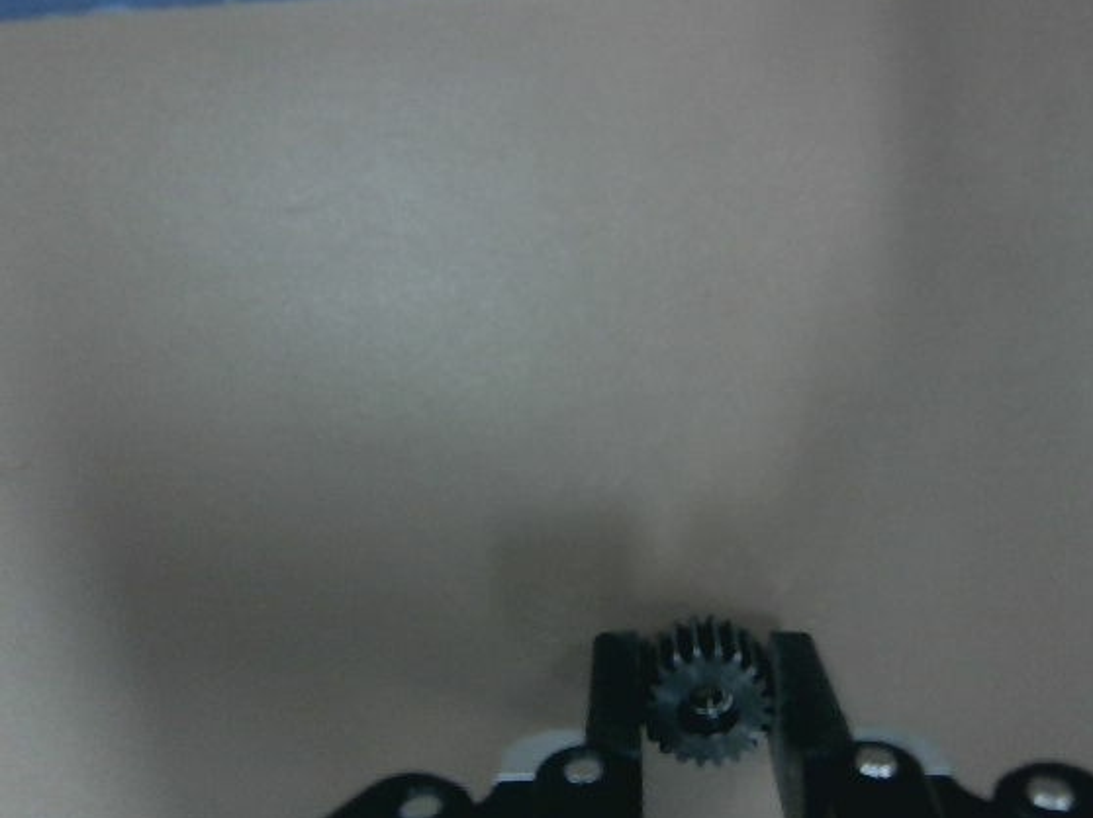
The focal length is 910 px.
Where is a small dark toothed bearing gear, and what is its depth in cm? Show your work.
Position in the image: (712, 707)
Opposite edges: (710, 619), (710, 762)
Apparent span = 762 - 619 = 143 px
Physical span ≈ 2.3 cm
Distance = focal length · physical span / apparent span = 910 · 2.3 / 143 = 14.6 cm
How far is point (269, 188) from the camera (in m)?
0.14
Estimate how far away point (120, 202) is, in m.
0.14
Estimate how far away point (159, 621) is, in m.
0.16
